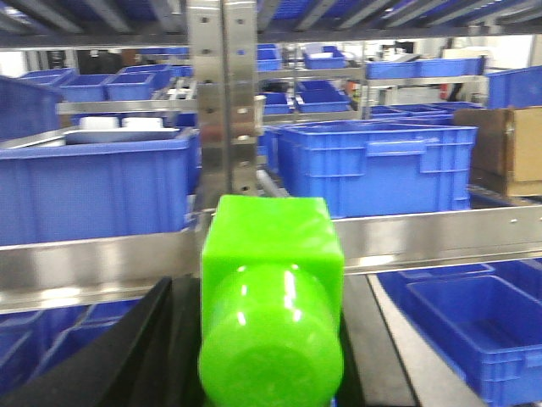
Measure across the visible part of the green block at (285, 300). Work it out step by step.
Physical size ≈ 3.1 cm
Opposite edges: (200, 300), (341, 301)
Apparent size = √((341 − 200)² + (301 − 300)²) = 141 px
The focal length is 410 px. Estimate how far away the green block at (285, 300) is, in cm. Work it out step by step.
Depth = focal length × physical size ÷ apparent size = 410 × 3.1 ÷ 141 = 9.0 cm
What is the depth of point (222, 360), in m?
0.08
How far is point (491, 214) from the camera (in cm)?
78.4
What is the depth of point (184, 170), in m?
0.72
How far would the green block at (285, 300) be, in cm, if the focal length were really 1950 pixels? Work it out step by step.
Depth = focal length × physical size ÷ apparent size = 1950 × 3.1 ÷ 141 = 42.9 cm
